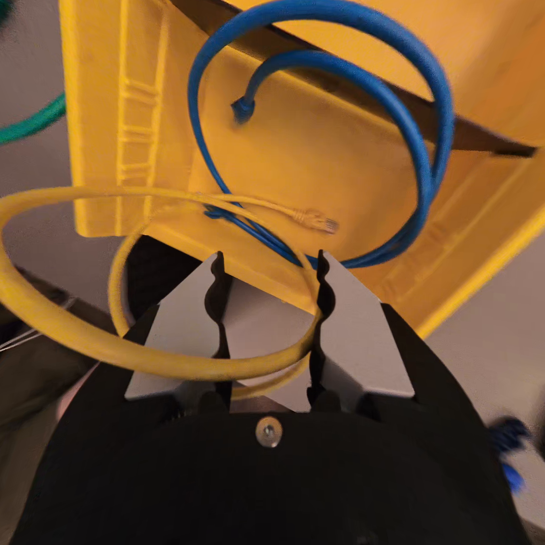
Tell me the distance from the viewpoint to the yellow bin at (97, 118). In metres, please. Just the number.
0.122
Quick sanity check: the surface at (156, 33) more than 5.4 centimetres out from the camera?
yes
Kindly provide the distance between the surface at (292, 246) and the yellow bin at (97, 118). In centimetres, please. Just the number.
15.5
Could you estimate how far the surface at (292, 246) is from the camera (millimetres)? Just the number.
212
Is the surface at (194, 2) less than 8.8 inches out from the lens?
yes
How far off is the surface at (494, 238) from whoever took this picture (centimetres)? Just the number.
10.3
